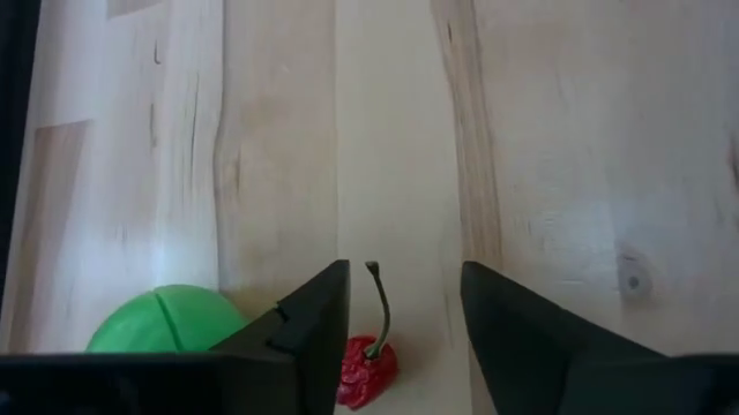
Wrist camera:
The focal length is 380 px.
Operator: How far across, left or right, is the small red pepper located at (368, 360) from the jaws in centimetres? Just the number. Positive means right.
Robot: -1.1
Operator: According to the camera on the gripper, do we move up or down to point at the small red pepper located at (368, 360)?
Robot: down
